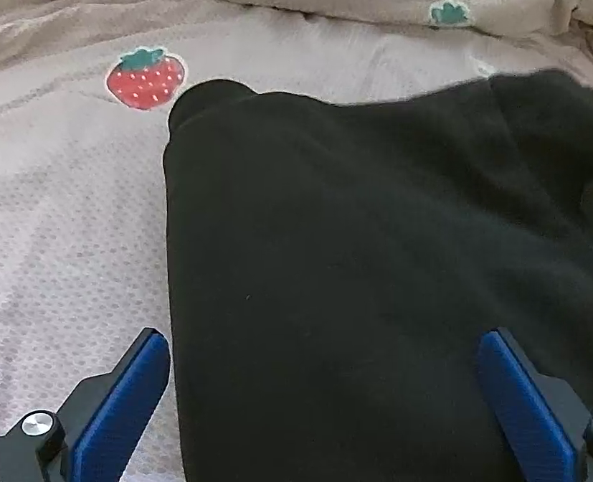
**Question:** What's the depth to the point at x=285, y=337 (cm)? Roughly is fine.
**Answer:** 13 cm.

**Question:** Relative to the camera, is the point at x=106, y=440 nearer than the point at x=77, y=24? (Y/N)
**Answer:** Y.

**Question:** What's the distance from my viewpoint to the point at x=325, y=365 (cm)? Roughly is fine.
**Answer:** 12 cm.

**Question:** How far away from the viewer does the point at x=435, y=358 sit (cm)? Roughly is fine.
**Answer:** 12 cm.

